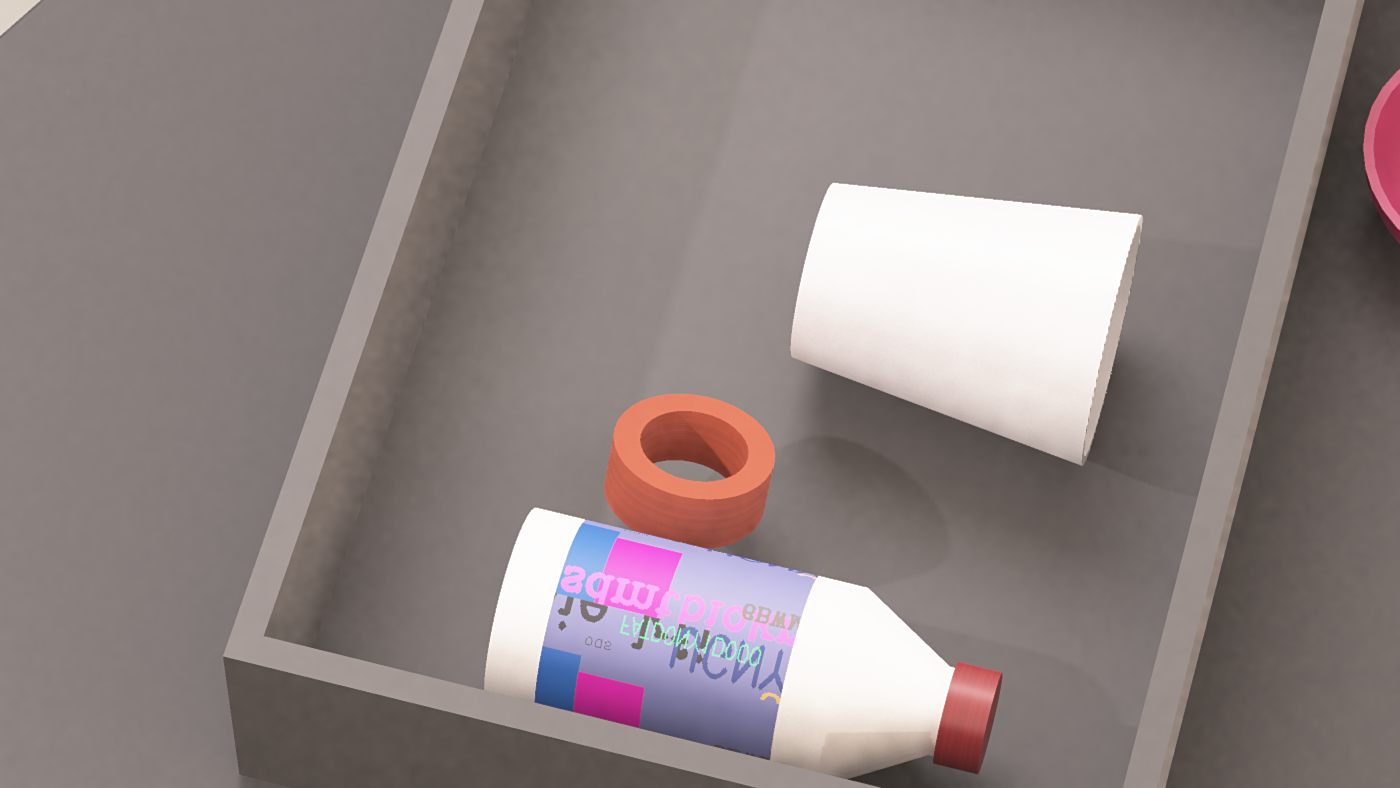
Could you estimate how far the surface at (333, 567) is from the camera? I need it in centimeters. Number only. 166
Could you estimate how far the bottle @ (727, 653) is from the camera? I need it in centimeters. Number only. 159
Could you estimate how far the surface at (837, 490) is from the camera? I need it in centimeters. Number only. 168
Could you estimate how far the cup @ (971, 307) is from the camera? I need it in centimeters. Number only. 164
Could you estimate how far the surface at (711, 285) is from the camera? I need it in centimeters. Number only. 172
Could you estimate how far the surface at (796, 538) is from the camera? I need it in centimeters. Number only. 168
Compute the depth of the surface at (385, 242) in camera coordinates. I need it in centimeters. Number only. 164
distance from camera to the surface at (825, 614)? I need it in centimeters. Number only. 160
